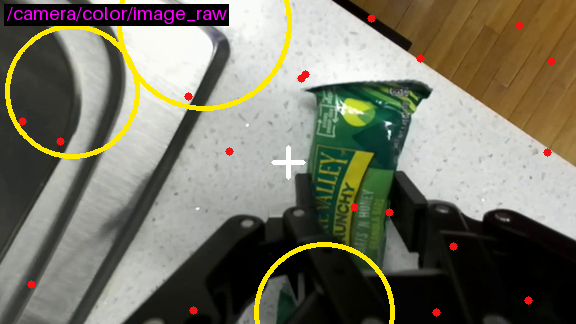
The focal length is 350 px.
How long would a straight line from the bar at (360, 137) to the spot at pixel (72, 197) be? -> 5.6 inches
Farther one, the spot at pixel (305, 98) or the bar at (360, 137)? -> the spot at pixel (305, 98)
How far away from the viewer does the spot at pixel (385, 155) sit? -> 5.9 inches
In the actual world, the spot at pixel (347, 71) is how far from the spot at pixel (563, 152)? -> 52.1 inches
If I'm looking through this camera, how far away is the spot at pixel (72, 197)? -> 6.7 inches
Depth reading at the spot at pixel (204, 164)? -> 6.9 inches
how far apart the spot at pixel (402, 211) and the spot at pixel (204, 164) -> 3.8 inches
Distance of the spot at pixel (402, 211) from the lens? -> 5.9 inches
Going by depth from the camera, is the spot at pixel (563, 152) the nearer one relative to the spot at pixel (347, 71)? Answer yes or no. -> no
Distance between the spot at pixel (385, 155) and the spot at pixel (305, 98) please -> 2.0 inches
